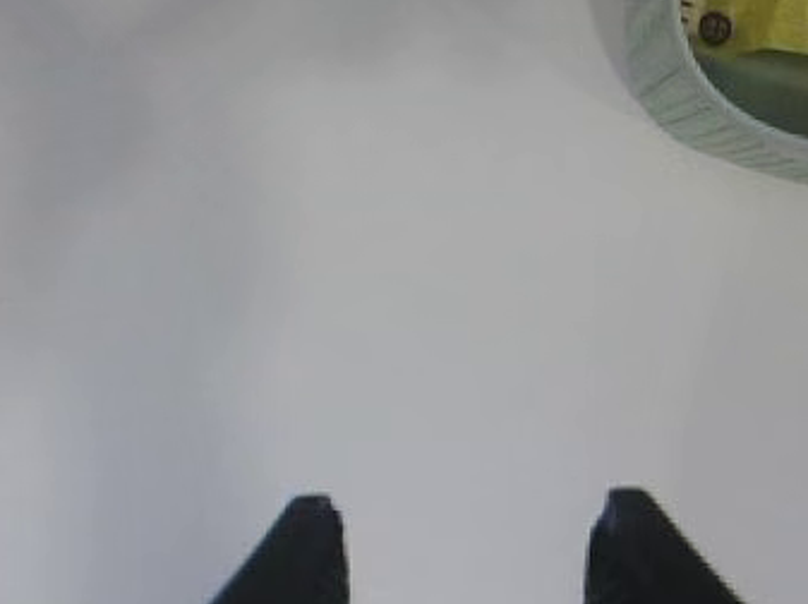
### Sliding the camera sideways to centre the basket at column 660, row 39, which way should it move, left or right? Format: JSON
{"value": "right"}

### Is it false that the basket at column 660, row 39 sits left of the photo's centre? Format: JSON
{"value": "yes"}

